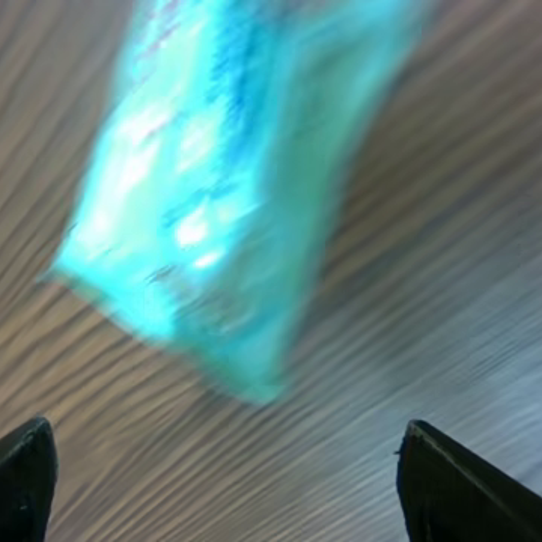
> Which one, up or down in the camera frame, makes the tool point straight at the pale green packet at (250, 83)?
up
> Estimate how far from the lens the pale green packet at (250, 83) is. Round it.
6 inches
